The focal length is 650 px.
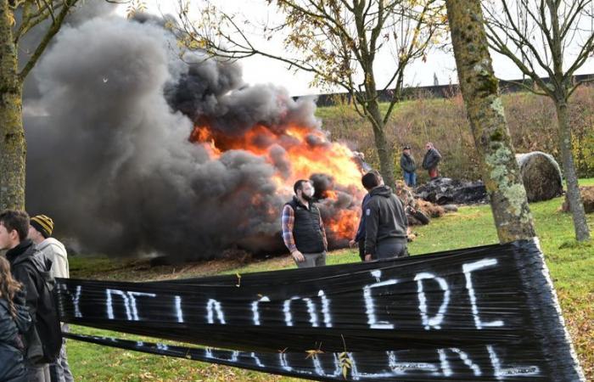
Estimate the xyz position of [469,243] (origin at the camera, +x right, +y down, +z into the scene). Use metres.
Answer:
(3.79, 1.15, 14.38)

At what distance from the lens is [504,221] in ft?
16.0

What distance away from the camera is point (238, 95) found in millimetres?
19406

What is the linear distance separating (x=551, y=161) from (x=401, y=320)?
687 inches

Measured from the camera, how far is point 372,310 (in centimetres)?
491

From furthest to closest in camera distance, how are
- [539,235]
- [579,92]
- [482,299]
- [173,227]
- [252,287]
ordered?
[579,92]
[173,227]
[539,235]
[252,287]
[482,299]

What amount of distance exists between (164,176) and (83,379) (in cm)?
1046

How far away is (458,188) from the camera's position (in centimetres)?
2352

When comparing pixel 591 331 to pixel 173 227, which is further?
pixel 173 227

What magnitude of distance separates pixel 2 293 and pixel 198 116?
1447 centimetres

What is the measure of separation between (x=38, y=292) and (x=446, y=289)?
3266 millimetres

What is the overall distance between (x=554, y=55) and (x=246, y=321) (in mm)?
9837

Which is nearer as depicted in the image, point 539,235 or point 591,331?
point 591,331

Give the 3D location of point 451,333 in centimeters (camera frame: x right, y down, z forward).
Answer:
(108, 100, 461)

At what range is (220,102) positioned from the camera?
62.8 feet

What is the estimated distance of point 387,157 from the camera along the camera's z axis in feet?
38.0

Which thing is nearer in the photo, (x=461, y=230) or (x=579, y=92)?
(x=461, y=230)

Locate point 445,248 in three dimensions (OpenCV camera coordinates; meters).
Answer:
(3.26, 1.26, 14.35)

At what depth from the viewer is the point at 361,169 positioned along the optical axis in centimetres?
1962

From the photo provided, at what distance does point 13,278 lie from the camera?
509 centimetres

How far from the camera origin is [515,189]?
4.88 meters

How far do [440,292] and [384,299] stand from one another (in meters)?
0.43

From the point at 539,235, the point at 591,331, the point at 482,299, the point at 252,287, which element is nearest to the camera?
the point at 482,299
